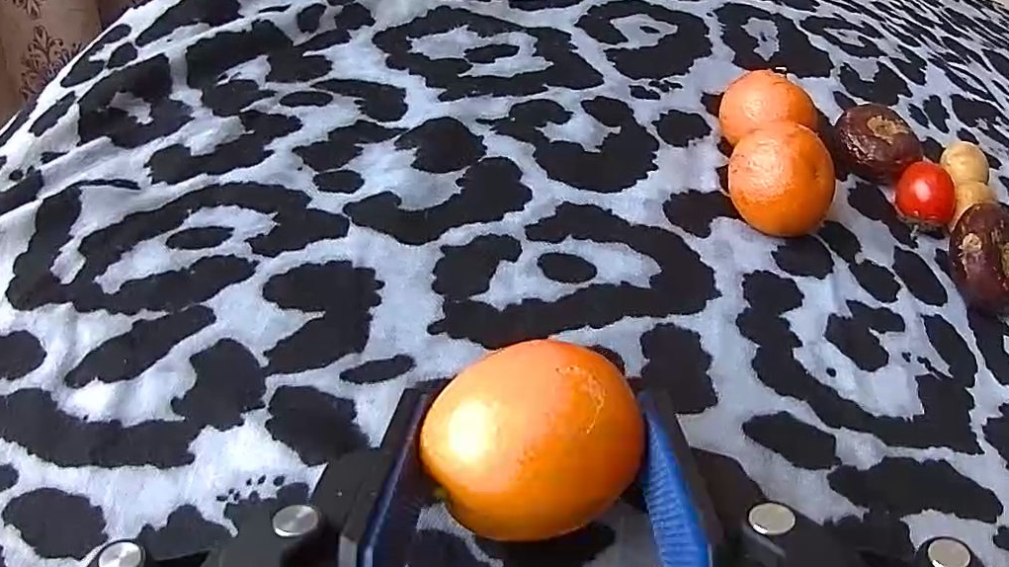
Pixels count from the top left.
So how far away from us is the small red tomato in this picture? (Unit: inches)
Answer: I'd say 8.0 inches.
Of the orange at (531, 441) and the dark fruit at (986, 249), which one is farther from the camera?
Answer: The dark fruit is the more distant one.
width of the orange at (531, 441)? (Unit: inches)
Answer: roughly 1.5 inches
